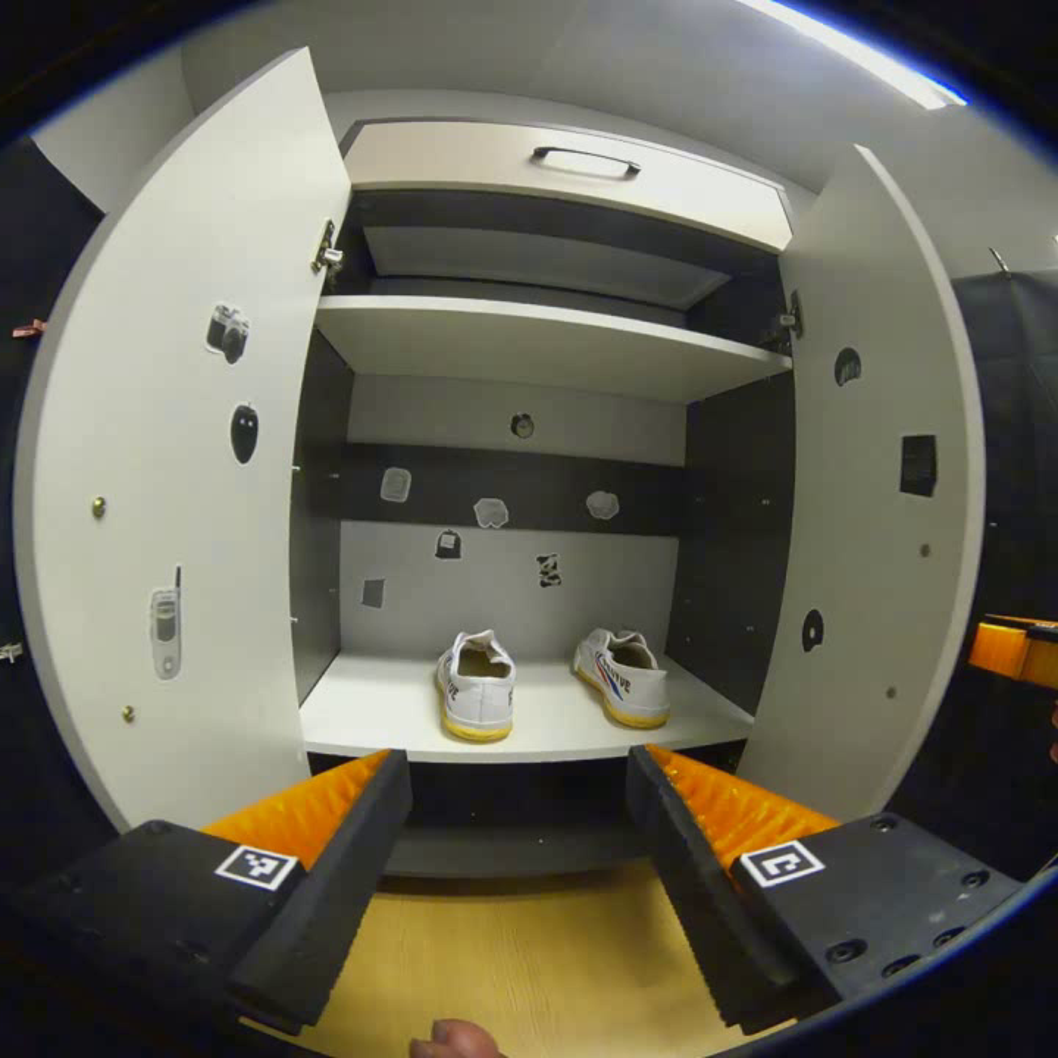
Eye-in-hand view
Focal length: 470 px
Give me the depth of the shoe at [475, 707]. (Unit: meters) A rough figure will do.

0.42 meters

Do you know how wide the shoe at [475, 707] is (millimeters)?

73 millimeters

